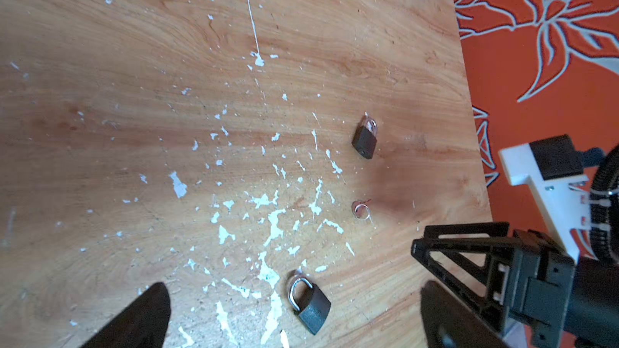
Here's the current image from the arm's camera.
Before I do anything, I need to know how wide the dark grey padlock at pixel column 314, row 302 is. No need to be exact.

0.03 m

Estimate depth: the dark grey padlock at pixel column 314, row 302. No need to be exact.

0.25 m

